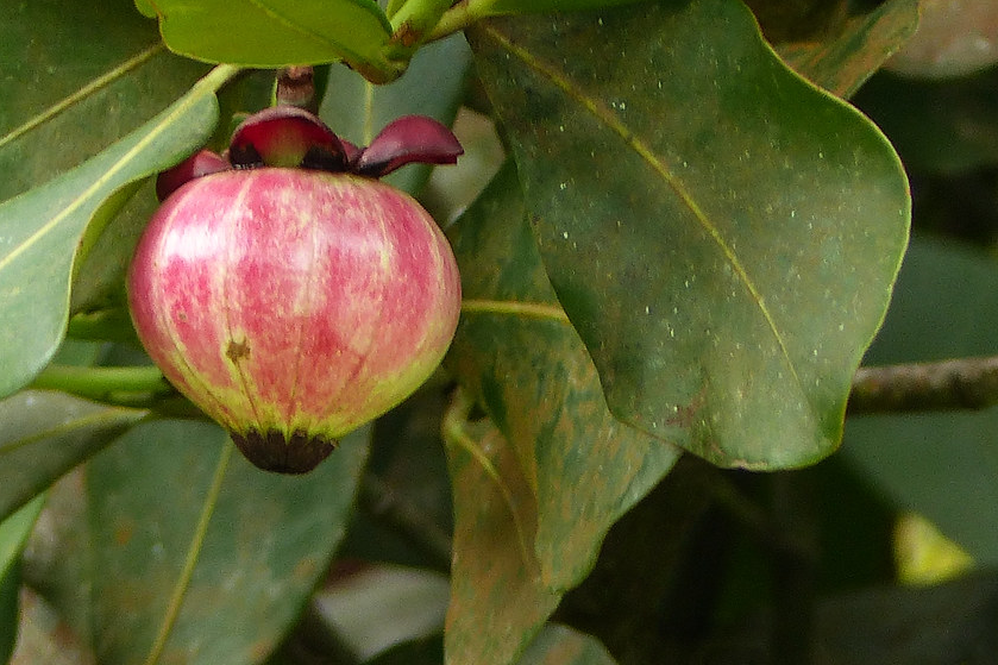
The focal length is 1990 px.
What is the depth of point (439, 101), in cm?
46.5
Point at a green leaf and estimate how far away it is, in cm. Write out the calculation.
Position in the image: (701, 221)
Edges: (581, 17), (833, 449)
Size in pixels = √((833 - 581)² + (449 - 17)²) = 500 px
Real size ≈ 9.2 cm
Depth = focal length · real size / size in pixels = 1990 · 9.2 / 500 = 36.6 cm
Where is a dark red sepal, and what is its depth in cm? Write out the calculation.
Position in the image: (287, 142)
Edges: (232, 138), (345, 149)
Size in pixels = √((345 - 232)² + (149 - 138)²) = 114 px
Real size ≈ 2.1 cm
Depth = focal length · real size / size in pixels = 1990 · 2.1 / 114 = 36.7 cm
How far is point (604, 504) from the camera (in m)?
0.388
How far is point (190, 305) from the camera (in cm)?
33.6
